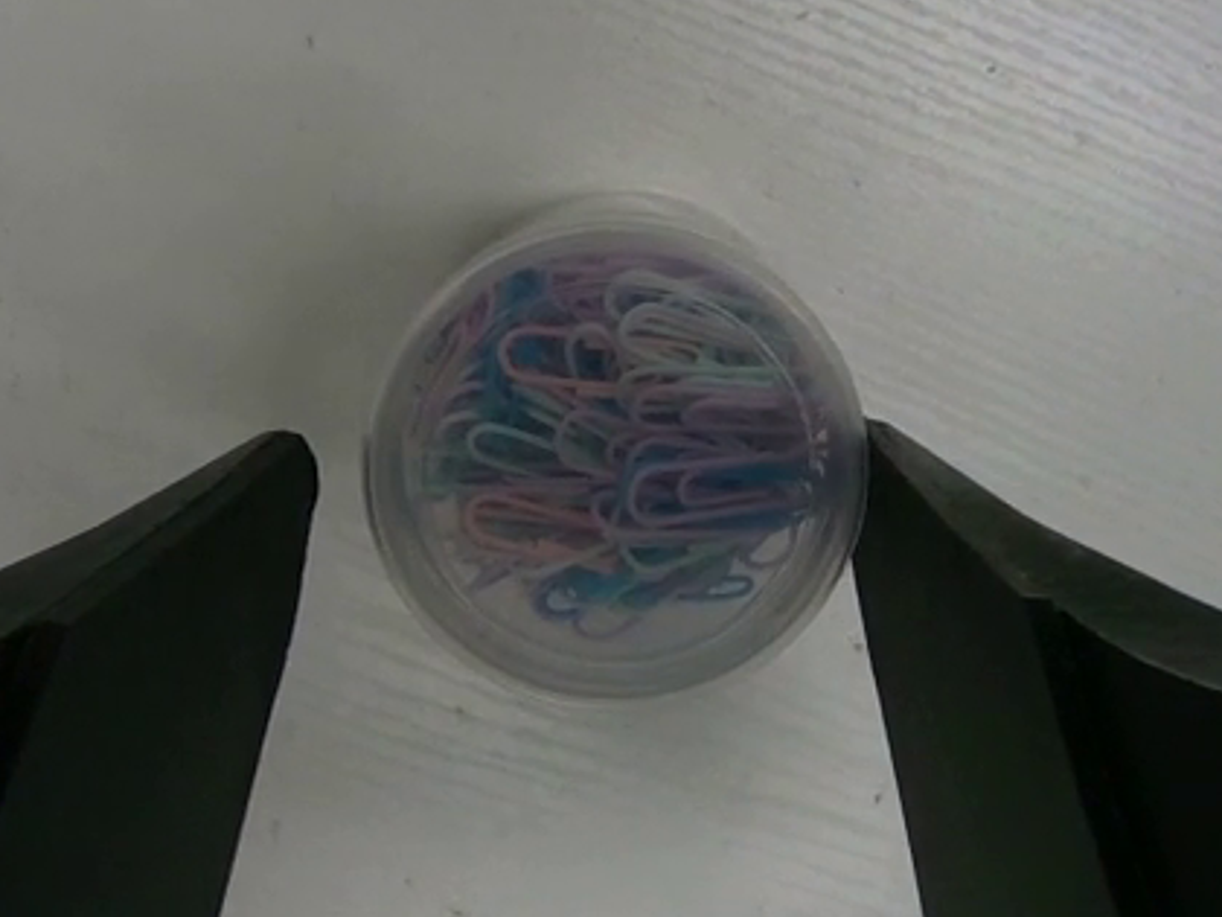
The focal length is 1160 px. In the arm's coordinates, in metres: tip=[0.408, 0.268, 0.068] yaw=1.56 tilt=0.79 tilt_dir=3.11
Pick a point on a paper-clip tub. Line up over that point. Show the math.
Paper-clip tub: pixel (612, 441)
Spot straight below the gripper: (576, 450)
Error right in the image ≈ 0.005 m
Error up in the image ≈ 0.003 m
Image right, in the arm's axes = (cos(yaw), sin(yaw)) = (cos(1.56), sin(1.56)) = (0.011, 1.000)
Image up, in the arm's axes = (-sin(yaw), cos(yaw)) = (-1.000, 0.011)
Move = error right × image right + error up × image up = 0.005 × (0.011, 1.000) + 0.003 × (-1.000, 0.011) = (-0.003, 0.005) m
New position = tip + move = (0.408, 0.268) + (-0.003, 0.005) = (0.405, 0.273) m
Distance to move = √((-0.003)² + 0.005²) = 0.006 m
Lined up before moving (within 0.02 m)? 0.006 < 0.02, so yes
